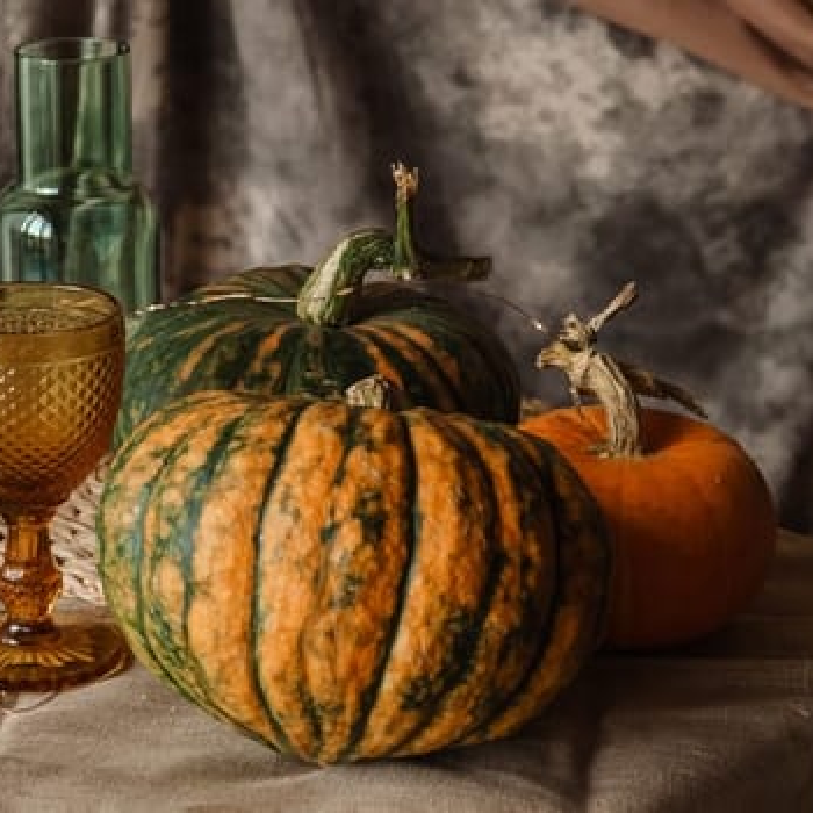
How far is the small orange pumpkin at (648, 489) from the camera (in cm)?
104.3
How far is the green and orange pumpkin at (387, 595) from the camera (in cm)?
89.3
